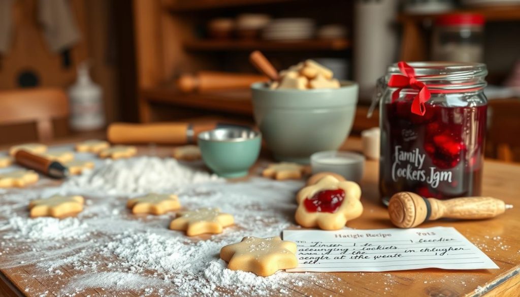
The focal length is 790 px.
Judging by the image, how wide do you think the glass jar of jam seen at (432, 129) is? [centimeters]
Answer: 10.9 cm
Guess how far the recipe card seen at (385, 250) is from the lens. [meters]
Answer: 0.585 m
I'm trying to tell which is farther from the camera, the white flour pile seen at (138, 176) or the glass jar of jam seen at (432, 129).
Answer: the white flour pile
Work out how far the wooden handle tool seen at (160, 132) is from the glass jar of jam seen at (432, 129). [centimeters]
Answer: 40.5 cm
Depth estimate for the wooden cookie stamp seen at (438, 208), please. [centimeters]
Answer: 62.2 cm
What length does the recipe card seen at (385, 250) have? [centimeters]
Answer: 15.8 cm
